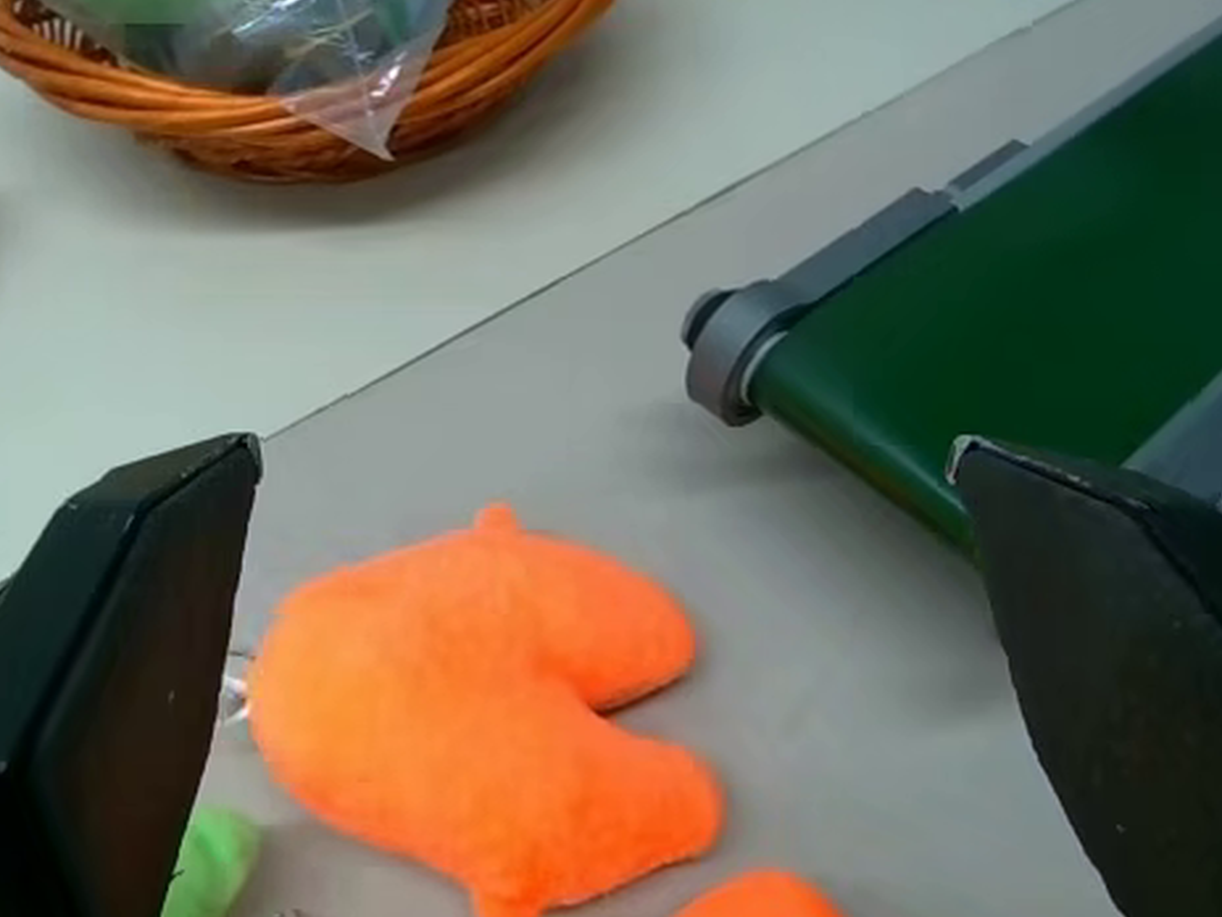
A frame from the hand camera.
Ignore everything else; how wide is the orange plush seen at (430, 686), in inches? Around 3.9 in across.
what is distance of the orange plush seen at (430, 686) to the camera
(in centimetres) It's 22.7 cm away.
